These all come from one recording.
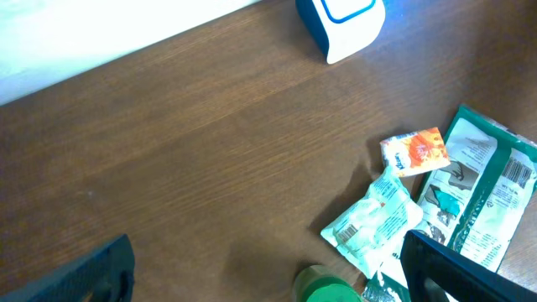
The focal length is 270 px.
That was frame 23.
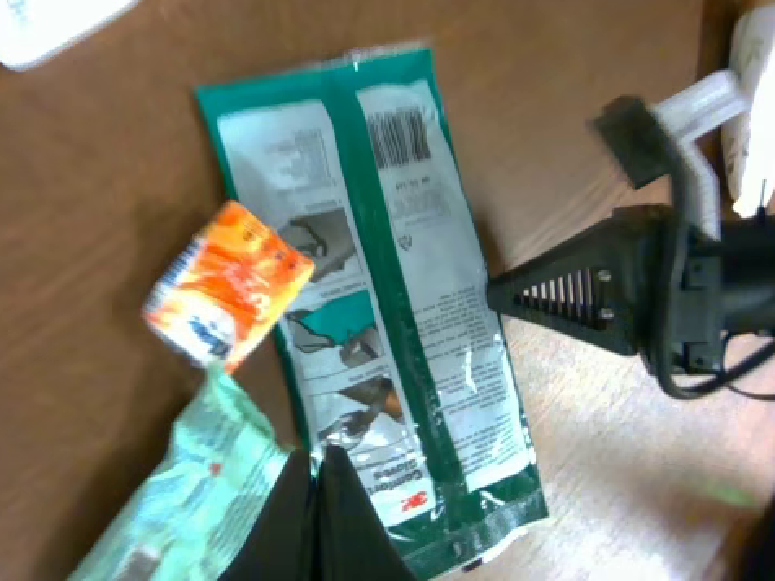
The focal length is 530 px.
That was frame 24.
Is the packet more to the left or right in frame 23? right
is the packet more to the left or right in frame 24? left
